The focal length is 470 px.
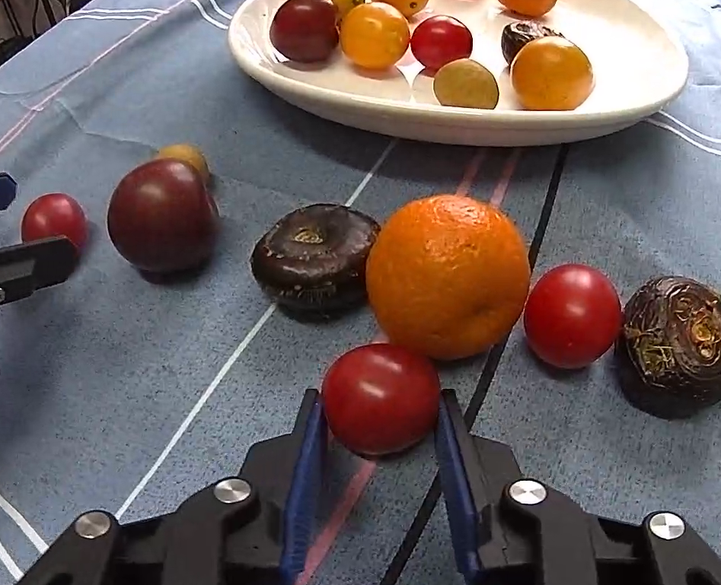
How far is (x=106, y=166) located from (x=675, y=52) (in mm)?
308

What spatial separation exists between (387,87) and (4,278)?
0.605ft

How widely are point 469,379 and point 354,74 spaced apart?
16.7 cm

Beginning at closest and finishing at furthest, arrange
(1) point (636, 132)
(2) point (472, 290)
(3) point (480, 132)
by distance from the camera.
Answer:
(2) point (472, 290)
(3) point (480, 132)
(1) point (636, 132)

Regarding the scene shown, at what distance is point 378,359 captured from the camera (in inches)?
4.51

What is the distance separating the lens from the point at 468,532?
74mm

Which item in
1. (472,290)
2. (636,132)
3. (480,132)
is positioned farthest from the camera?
(636,132)

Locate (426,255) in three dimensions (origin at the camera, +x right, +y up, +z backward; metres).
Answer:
(0.016, 0.009, -0.114)

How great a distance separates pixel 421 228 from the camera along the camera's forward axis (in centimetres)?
11.7

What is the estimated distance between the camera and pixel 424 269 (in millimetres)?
113

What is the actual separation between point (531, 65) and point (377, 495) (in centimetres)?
17.6

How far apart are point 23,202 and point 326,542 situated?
0.22 metres

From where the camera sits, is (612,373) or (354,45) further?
(354,45)

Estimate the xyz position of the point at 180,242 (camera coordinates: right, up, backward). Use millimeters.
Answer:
(-59, 16, -145)

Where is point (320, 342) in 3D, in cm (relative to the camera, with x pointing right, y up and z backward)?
(-1.2, -1.5, -14.4)

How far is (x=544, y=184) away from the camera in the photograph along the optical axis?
0.17 m

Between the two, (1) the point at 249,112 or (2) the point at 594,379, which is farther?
(1) the point at 249,112

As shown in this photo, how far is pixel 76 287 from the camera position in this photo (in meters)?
0.16

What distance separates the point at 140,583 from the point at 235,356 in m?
0.08

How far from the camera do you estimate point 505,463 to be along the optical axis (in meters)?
0.09

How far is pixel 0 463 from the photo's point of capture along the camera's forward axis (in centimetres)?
12.1

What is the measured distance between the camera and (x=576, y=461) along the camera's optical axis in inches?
4.50

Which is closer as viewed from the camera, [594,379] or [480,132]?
[594,379]
